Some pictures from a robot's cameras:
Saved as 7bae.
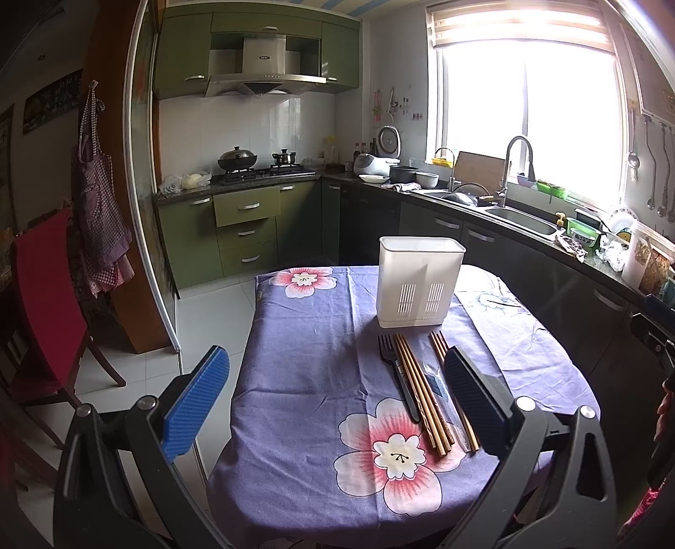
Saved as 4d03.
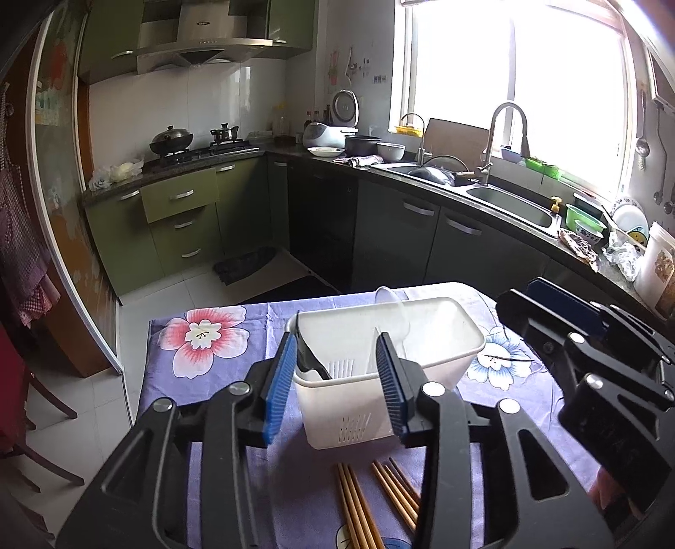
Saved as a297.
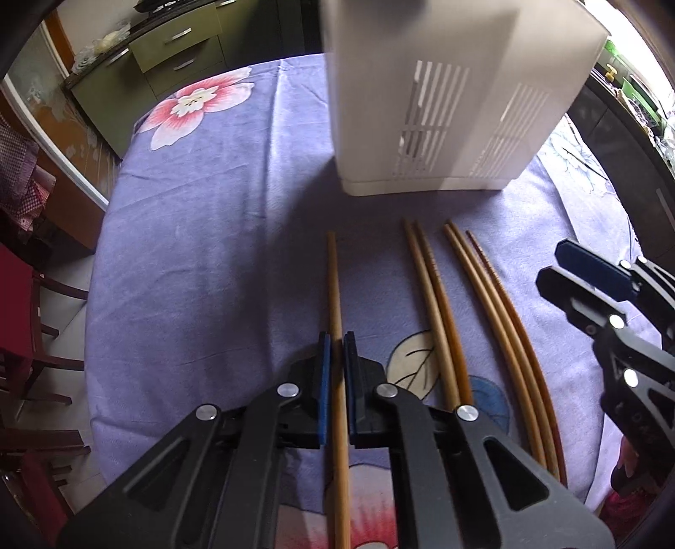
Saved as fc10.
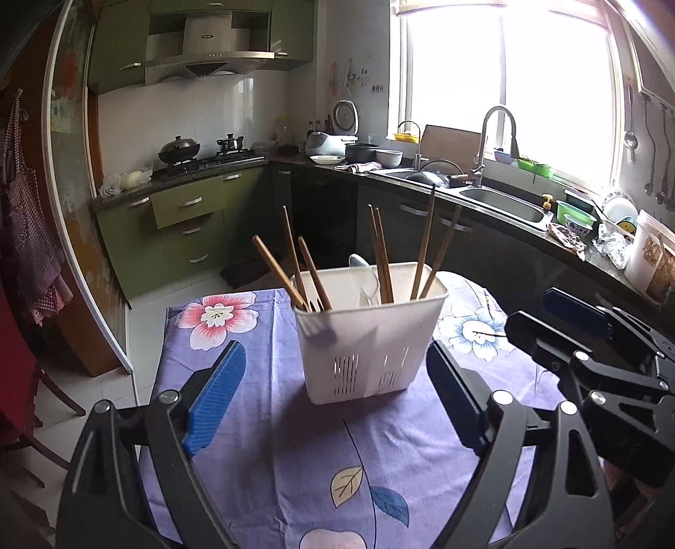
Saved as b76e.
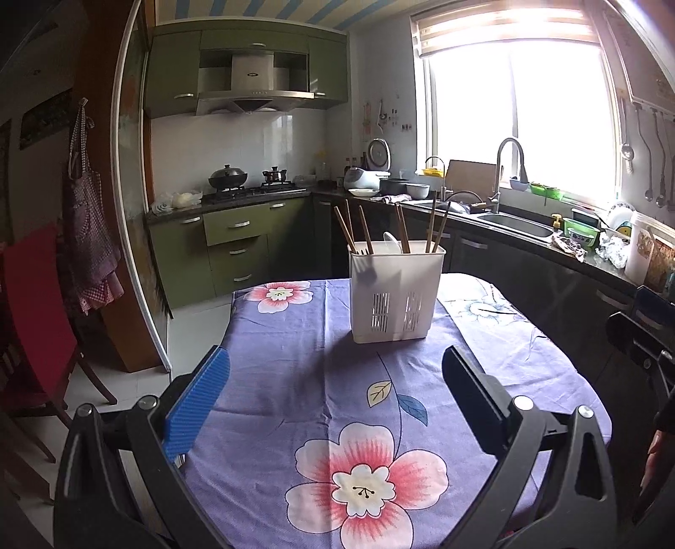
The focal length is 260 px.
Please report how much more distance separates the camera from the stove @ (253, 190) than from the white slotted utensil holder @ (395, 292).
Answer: 154.6 cm.
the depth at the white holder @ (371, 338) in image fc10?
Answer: Maybe 23.6 cm.
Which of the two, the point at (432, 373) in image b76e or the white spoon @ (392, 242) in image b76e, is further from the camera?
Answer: Probably the white spoon @ (392, 242) in image b76e.
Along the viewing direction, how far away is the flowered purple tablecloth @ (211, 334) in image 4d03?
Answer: Estimated at 37.6 cm.
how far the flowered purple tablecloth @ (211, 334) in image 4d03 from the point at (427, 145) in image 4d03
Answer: I get 139.1 cm.
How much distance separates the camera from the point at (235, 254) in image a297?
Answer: It's roughly 15.2 cm from the lens.
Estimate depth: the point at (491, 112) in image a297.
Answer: Roughly 9.3 cm from the viewpoint.
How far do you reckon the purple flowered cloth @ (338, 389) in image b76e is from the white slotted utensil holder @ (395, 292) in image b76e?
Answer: Just about 16.7 cm.
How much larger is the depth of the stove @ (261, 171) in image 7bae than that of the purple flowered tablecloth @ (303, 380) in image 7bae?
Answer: It's 167.9 cm farther away.
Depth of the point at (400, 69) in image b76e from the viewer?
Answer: 152.9 cm from the camera.
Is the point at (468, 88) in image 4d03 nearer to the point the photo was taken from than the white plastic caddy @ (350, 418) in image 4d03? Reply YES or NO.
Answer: NO
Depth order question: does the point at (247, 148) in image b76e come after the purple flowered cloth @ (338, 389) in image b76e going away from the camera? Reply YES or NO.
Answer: YES
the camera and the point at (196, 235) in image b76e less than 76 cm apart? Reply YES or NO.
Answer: NO
